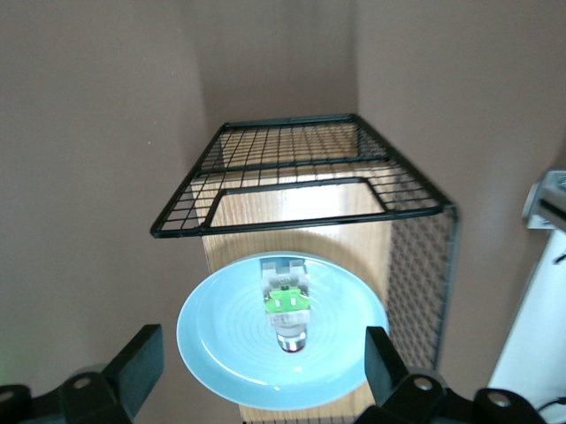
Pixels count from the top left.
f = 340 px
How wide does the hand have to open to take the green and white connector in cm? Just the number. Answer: 3.5
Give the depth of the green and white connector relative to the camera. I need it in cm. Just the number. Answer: 27.0
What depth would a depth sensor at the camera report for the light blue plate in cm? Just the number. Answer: 32.4
